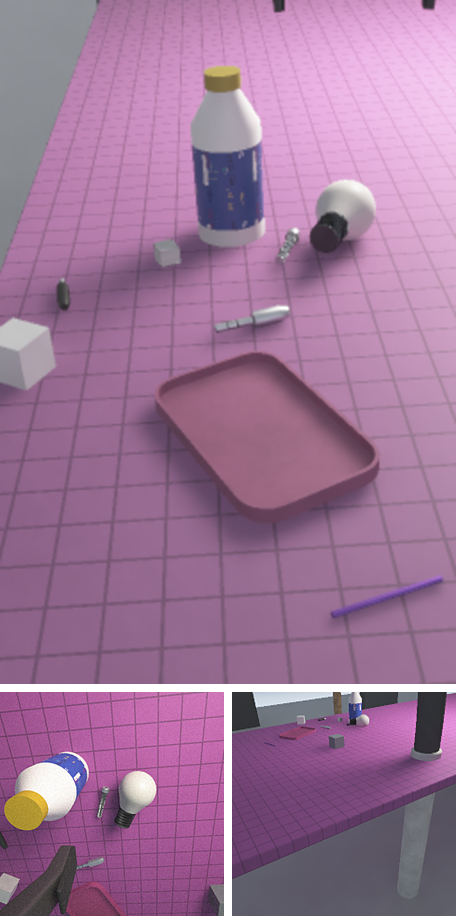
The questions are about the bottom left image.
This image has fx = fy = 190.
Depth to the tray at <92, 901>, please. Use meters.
Estimated at 0.38 meters.
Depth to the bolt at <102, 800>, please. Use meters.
Estimated at 0.29 meters.
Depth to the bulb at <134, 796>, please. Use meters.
Estimated at 0.24 meters.
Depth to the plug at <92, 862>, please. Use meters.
Estimated at 0.33 meters.
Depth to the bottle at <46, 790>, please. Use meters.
Estimated at 0.16 meters.
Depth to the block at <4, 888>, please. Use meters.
Estimated at 0.34 meters.
